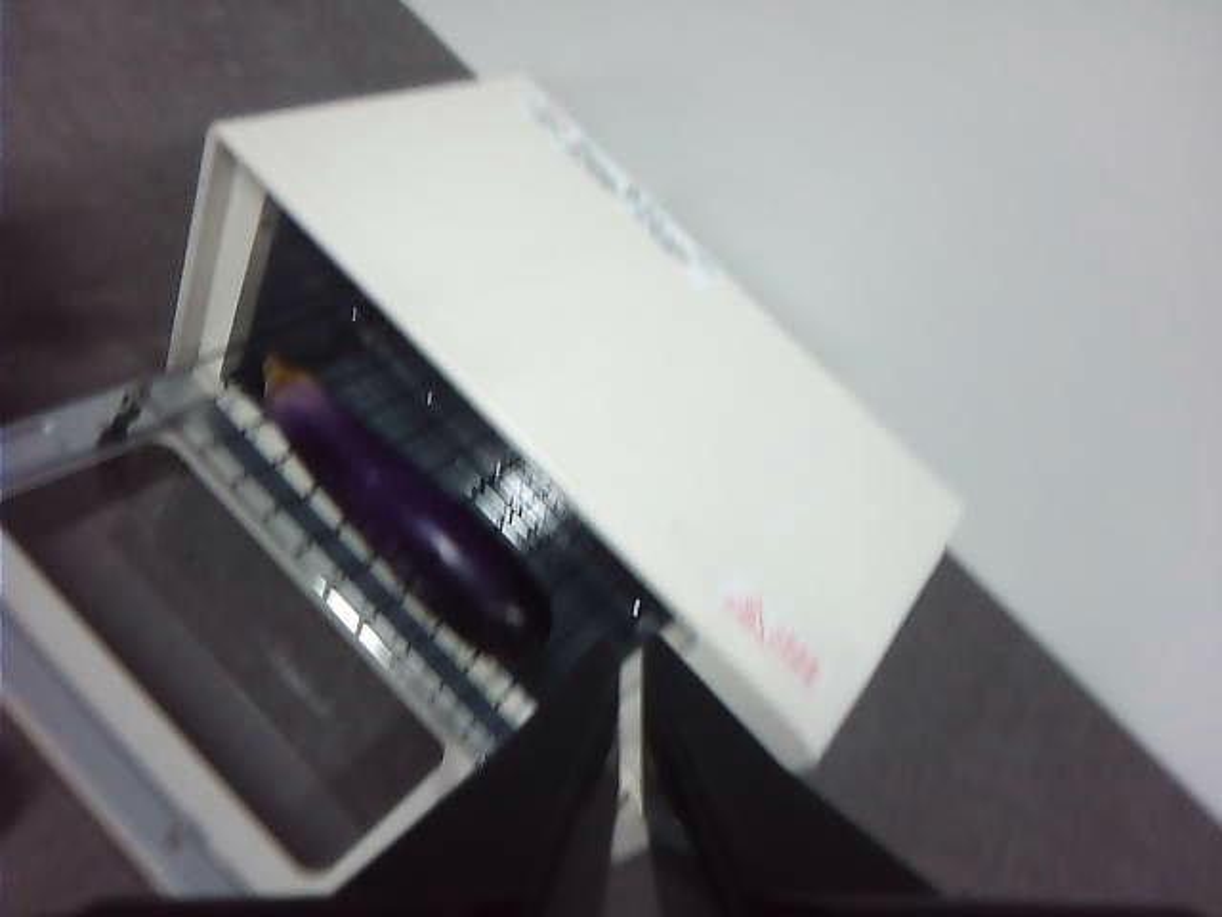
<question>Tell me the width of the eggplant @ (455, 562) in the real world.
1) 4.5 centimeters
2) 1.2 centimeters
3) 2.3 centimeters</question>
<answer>1</answer>
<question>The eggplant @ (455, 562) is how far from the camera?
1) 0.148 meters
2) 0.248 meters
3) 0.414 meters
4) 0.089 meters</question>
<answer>3</answer>
